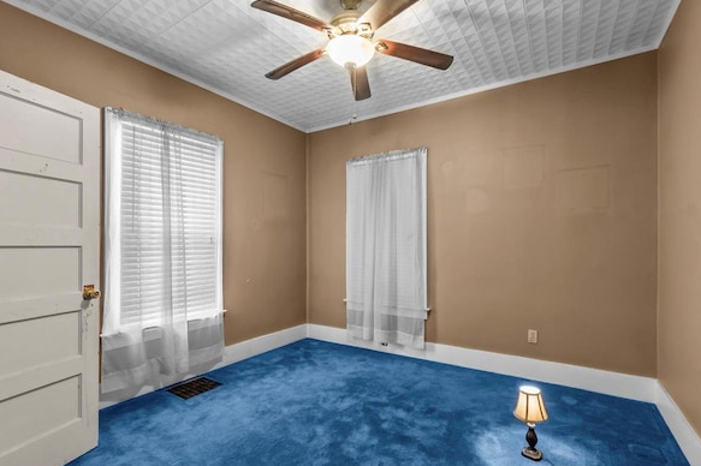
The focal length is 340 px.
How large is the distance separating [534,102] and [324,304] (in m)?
3.31

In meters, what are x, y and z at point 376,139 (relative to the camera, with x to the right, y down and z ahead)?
(0.33, -1.13, 4.21)

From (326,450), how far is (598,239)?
108 inches

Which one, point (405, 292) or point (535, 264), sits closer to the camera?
point (535, 264)

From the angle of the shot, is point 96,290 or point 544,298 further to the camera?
point 544,298

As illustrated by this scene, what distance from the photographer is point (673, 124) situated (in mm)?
2328

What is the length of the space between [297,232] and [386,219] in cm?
128

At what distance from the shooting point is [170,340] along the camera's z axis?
3043 mm

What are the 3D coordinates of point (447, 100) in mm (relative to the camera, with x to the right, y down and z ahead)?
(1051, -1421, 3710)

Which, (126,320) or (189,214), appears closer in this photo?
(126,320)

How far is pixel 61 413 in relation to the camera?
79.6 inches

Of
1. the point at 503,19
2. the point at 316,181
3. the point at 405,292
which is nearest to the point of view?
the point at 503,19

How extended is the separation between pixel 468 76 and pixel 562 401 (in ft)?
9.73

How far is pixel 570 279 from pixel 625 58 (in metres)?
1.90

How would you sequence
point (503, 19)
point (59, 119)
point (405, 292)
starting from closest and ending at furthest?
point (59, 119)
point (503, 19)
point (405, 292)

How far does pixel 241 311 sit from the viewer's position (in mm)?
3808

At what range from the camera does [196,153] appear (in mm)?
3416

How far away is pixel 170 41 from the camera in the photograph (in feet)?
9.08

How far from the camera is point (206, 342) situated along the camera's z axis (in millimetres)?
3386

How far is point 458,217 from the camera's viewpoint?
3624mm

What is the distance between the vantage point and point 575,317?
9.77ft

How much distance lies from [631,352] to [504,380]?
41.0 inches

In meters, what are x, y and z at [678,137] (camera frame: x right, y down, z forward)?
(2.18, -0.63, 2.24)
